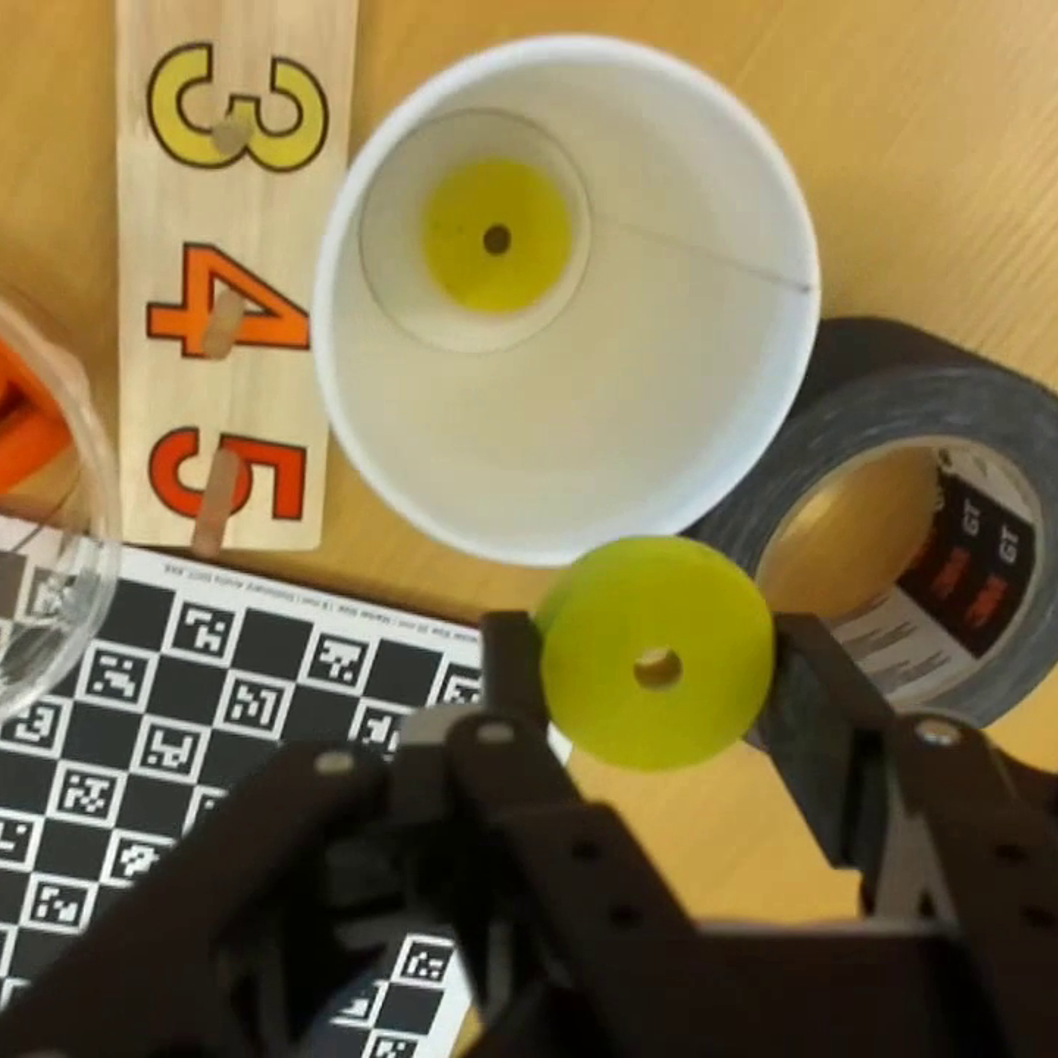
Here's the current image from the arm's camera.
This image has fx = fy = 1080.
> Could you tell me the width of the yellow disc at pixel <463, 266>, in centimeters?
Approx. 3.8 centimeters
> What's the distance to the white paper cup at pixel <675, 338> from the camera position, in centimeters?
Approx. 23.2 centimeters
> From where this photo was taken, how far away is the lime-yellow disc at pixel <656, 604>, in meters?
Approx. 0.165 meters
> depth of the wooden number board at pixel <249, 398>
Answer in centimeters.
Approx. 27.8 centimeters
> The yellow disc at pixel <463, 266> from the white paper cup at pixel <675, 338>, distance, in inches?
Approx. 2.7 inches
